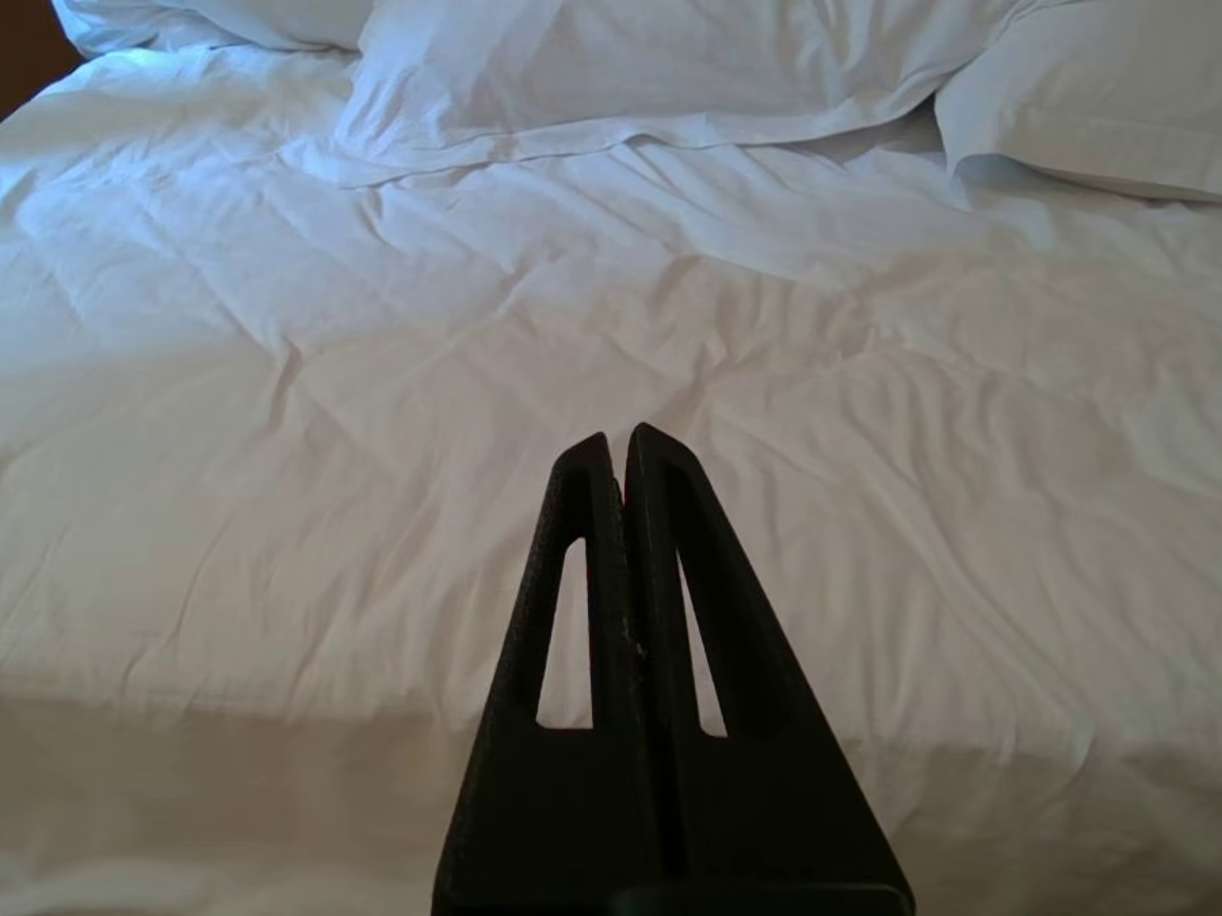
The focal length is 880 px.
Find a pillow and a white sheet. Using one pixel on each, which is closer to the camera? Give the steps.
Pillow: at (495, 83), depth ≈ 93.5 cm
White sheet: at (122, 438), depth ≈ 62.2 cm
Compare the depths: 62.2 < 93.5
Closer to the camera: white sheet
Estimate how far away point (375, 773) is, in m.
0.52
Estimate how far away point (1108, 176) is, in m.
0.82
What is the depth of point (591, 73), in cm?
93.3
